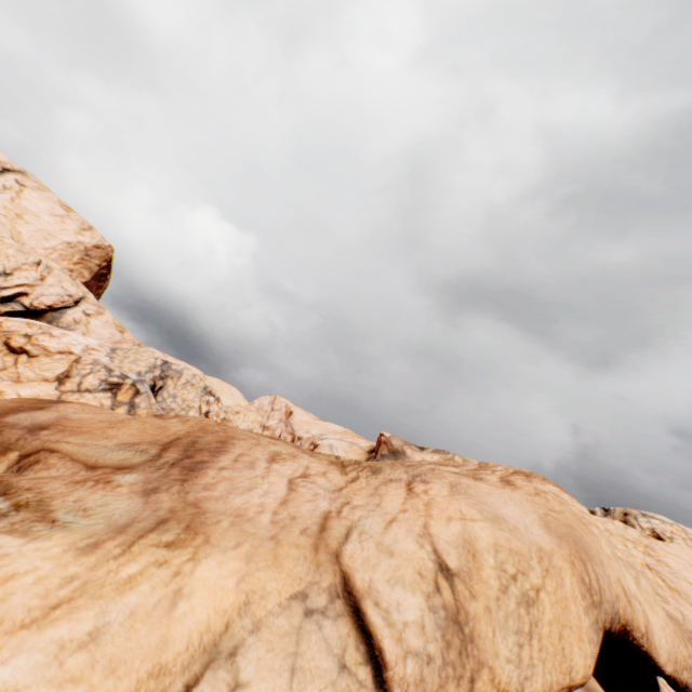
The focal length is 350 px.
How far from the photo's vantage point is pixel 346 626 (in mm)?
3617

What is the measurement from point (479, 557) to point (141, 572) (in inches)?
171

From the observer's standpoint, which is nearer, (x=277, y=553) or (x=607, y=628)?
(x=277, y=553)

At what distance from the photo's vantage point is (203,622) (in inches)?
115

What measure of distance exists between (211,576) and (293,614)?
3.03 feet

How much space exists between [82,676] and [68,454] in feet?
11.8

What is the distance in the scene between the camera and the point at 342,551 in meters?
4.55

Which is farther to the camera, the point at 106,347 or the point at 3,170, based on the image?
the point at 3,170

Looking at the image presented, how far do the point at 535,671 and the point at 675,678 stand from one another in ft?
15.1

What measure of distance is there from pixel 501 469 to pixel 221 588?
7.08 m

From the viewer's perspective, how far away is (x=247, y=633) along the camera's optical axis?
3.08 m

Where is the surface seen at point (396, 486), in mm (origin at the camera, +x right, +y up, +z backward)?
(1024, -2852, -7047)

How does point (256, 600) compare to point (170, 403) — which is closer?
point (256, 600)

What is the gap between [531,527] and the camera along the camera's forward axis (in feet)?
19.2

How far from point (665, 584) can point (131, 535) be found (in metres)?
32.6

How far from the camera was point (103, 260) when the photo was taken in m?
58.8

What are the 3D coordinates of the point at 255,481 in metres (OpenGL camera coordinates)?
(-1.41, -2.11, -5.39)

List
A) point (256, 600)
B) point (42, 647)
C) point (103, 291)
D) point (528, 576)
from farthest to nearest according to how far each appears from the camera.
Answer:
point (103, 291) > point (528, 576) > point (256, 600) > point (42, 647)

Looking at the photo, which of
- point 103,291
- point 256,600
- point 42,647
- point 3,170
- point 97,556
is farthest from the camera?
point 103,291

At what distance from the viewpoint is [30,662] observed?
6.78 ft

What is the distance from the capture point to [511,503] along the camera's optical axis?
646cm

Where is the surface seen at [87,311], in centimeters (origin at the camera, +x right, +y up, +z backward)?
(-2561, 337, -3422)

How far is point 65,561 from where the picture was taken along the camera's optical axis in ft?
8.47
